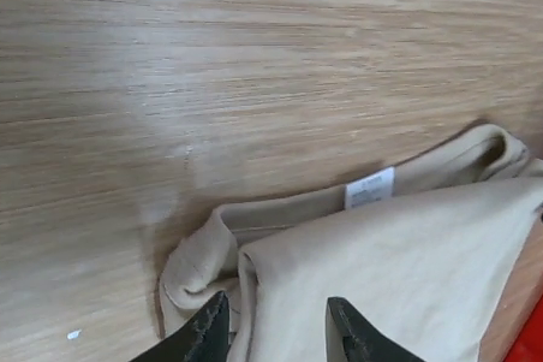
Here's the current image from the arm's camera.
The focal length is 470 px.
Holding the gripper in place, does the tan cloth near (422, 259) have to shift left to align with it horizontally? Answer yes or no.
Yes.
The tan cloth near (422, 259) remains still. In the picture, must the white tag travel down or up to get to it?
Down.
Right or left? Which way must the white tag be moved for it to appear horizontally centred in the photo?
Left.
